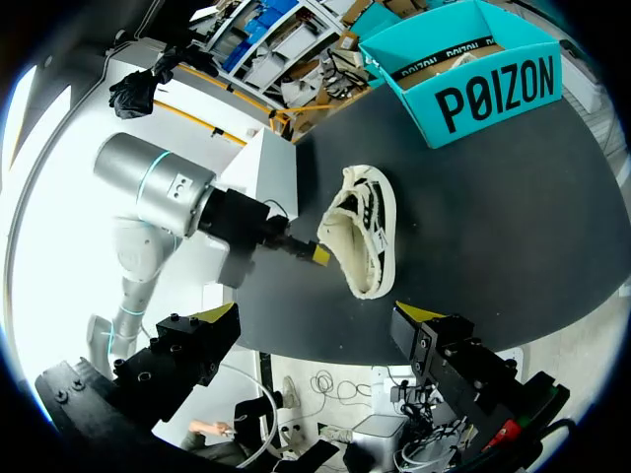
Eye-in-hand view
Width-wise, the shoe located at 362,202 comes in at 137 millimeters.
